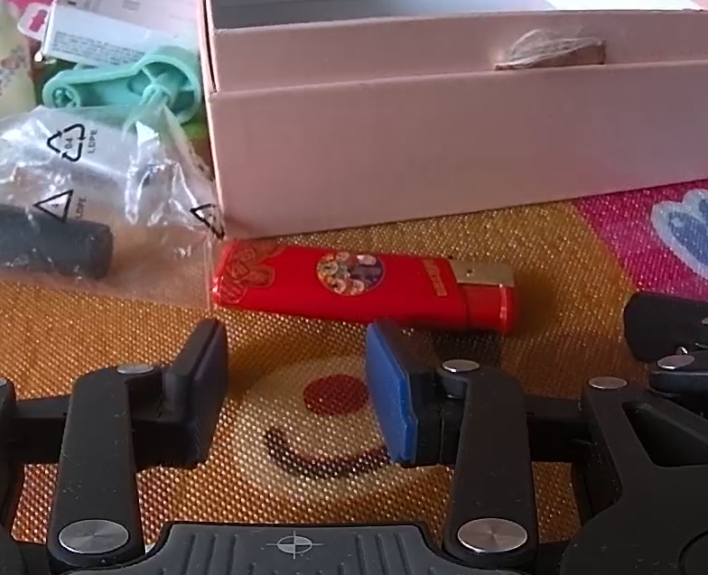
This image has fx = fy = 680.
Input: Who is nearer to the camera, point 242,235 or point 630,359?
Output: Point 630,359.
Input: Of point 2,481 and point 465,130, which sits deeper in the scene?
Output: Point 465,130.
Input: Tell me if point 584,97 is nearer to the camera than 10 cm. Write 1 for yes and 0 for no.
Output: 0
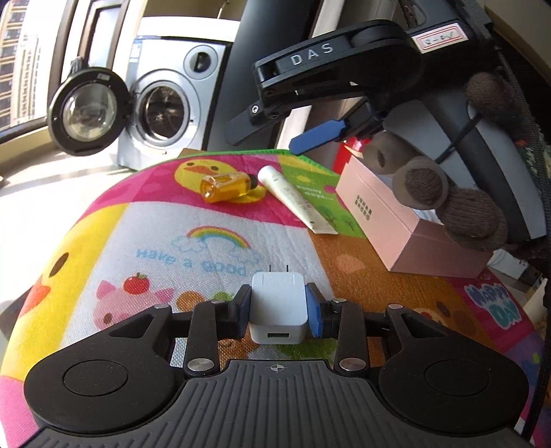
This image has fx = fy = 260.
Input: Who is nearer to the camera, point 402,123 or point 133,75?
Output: Point 402,123.
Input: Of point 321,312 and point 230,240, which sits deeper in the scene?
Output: Point 230,240.
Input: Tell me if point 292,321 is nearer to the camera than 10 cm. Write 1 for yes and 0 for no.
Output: 0
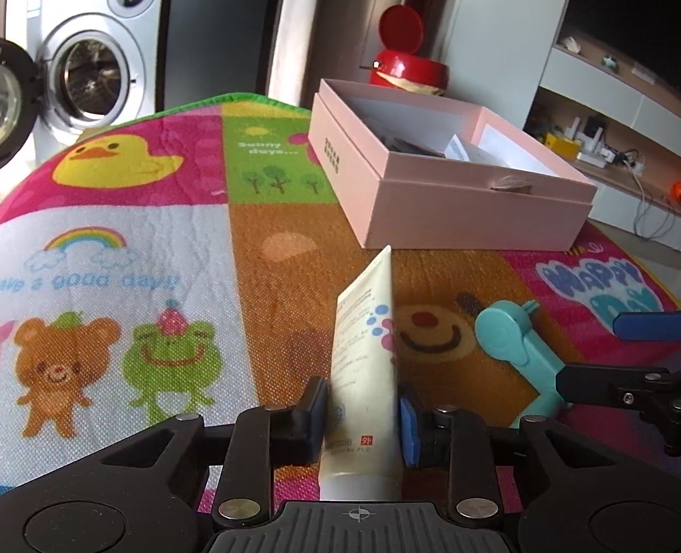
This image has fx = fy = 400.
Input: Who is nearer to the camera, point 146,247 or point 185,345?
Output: Point 185,345.
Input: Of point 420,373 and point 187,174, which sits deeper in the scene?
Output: Point 187,174.
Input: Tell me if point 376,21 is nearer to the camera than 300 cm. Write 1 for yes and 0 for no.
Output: 1
